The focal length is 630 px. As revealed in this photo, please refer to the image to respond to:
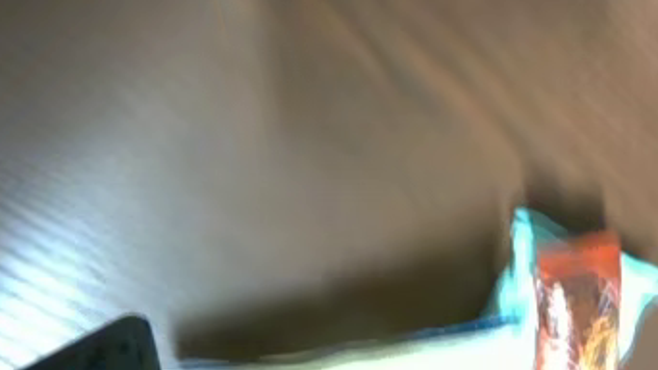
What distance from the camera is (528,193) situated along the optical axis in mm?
289

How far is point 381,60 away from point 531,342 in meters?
0.133

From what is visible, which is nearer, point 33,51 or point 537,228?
point 33,51

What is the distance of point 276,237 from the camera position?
271 mm

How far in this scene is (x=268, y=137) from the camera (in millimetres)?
264

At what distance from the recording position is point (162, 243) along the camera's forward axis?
0.263 metres

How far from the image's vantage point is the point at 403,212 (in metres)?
0.279

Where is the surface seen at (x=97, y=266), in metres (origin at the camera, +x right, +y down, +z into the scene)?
(-0.086, 0.030, 0.260)

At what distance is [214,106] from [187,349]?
0.322 ft

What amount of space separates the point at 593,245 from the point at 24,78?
0.231 meters

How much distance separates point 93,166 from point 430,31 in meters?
0.144

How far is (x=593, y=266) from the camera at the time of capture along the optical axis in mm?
254

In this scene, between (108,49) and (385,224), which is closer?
(108,49)

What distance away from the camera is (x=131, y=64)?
25.0 centimetres

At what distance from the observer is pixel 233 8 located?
0.253m

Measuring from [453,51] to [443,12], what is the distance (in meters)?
0.017

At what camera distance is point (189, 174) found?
26.1cm

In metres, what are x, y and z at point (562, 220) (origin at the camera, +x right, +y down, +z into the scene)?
(0.114, 0.018, 0.294)

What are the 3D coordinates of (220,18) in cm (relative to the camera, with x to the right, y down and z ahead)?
(-4.2, -6.6, 25.3)

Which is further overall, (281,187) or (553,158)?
(553,158)

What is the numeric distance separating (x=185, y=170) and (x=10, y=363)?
0.304 feet
